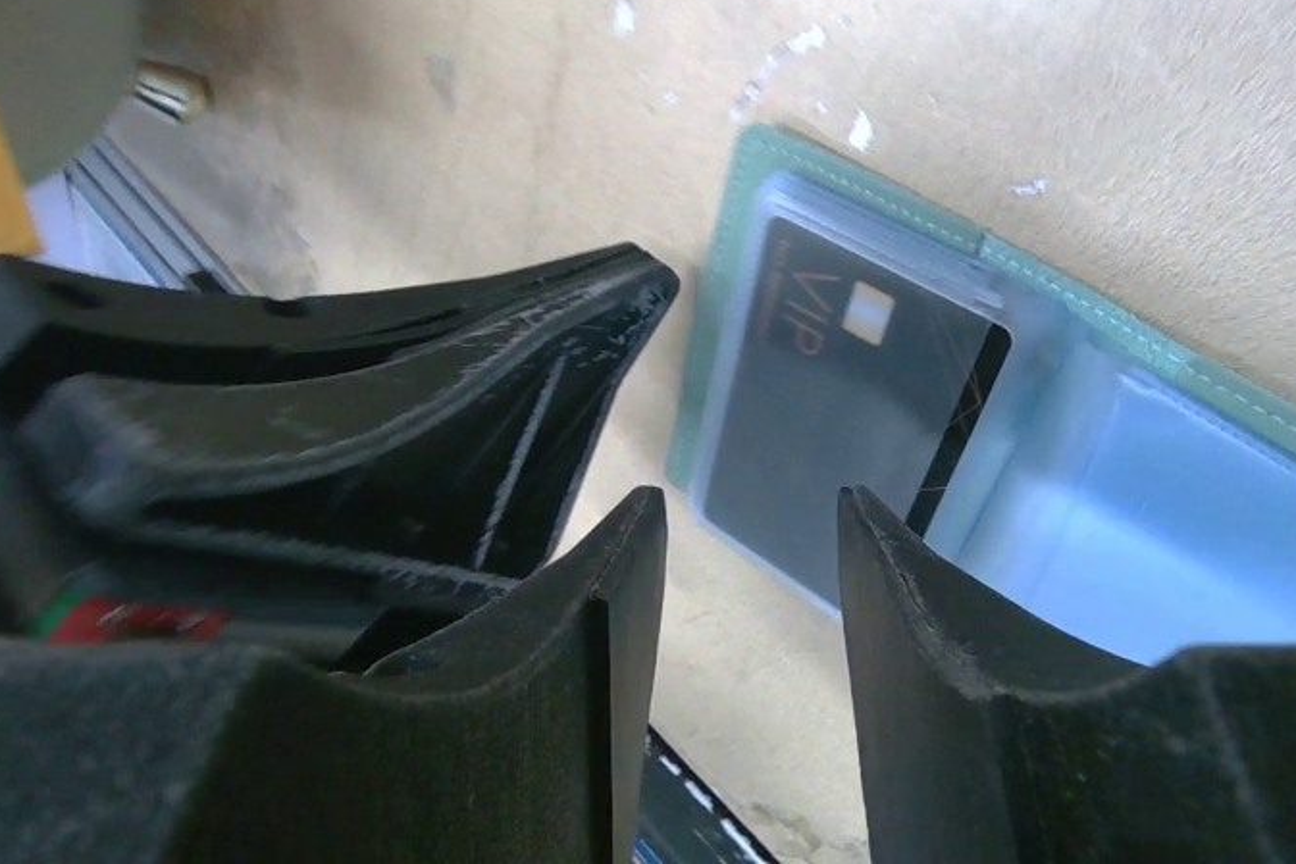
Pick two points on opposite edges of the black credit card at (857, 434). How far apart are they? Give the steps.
Actual size ≈ 5.3 cm
Edge pixels: (734, 375), (948, 477)
Size in the image = √((948 - 734)² + (477 - 375)²) = 237 px
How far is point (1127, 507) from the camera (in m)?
0.15
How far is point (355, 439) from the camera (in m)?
0.13
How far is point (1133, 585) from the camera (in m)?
0.15
